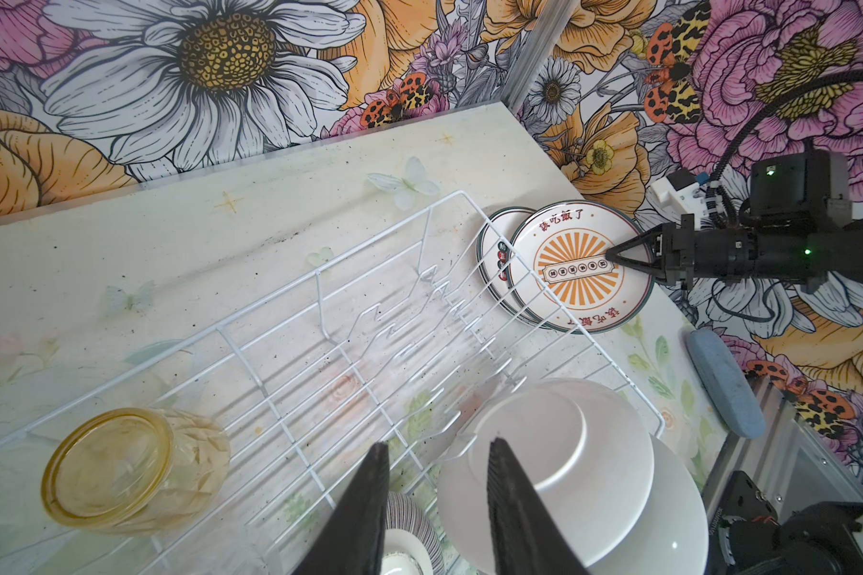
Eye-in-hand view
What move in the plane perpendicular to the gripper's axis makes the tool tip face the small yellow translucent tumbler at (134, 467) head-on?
189mm to the left and 102mm down
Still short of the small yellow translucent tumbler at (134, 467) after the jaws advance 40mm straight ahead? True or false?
True
